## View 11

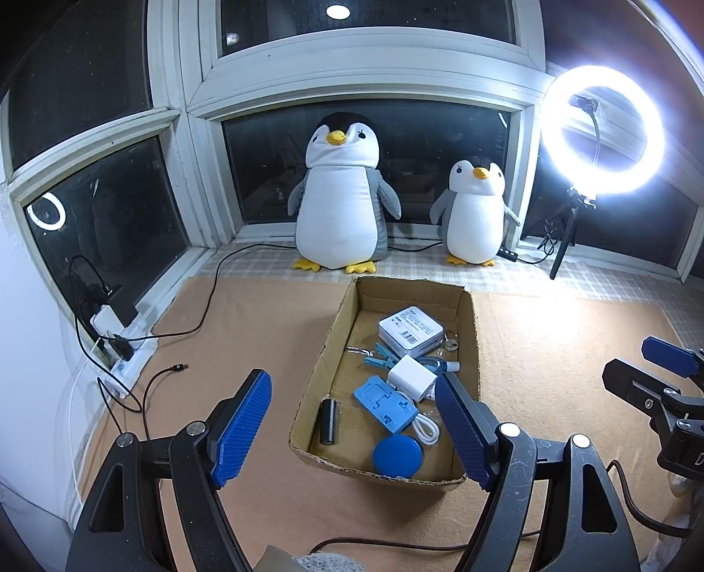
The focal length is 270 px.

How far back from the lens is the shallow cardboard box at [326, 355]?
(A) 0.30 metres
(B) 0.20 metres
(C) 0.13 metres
(A)

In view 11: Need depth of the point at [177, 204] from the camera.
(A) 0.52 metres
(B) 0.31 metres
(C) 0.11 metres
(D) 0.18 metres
(A)

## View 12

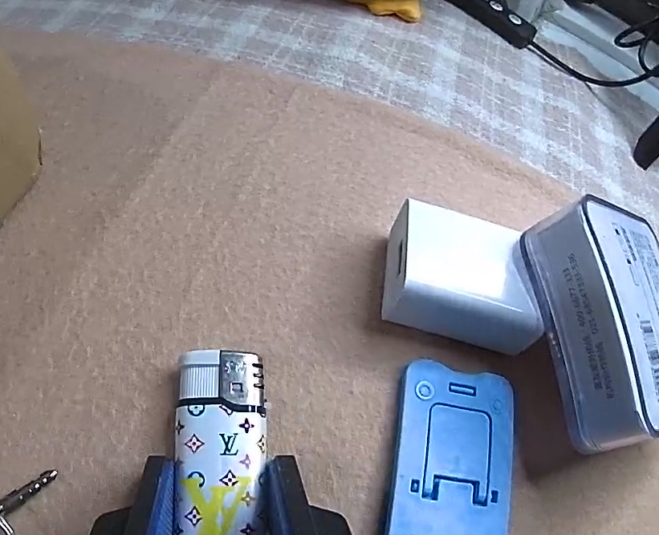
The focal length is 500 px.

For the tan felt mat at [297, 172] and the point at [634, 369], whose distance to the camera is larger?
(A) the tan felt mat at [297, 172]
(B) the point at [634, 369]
(A)

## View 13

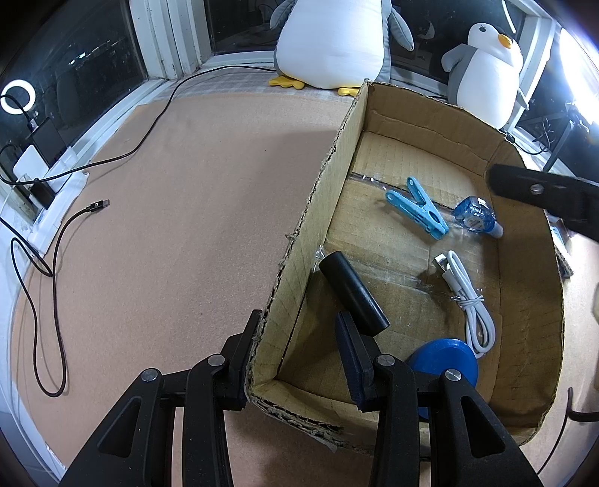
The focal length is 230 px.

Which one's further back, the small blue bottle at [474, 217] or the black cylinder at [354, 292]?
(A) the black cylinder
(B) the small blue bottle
(B)

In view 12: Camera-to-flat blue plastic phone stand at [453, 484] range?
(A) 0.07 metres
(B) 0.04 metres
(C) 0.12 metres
(C)

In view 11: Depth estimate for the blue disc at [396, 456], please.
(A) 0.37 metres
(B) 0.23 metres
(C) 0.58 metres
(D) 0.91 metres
(B)

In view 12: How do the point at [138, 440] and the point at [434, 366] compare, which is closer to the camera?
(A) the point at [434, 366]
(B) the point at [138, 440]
(B)

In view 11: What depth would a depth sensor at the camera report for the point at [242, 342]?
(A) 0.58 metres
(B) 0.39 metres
(B)

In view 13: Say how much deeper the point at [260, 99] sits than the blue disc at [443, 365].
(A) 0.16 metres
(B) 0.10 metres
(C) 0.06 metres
(A)

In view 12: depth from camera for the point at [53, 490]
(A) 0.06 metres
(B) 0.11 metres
(B)

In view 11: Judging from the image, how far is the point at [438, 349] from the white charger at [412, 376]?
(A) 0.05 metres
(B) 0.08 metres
(B)

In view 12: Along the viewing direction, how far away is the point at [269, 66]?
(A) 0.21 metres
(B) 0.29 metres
(A)

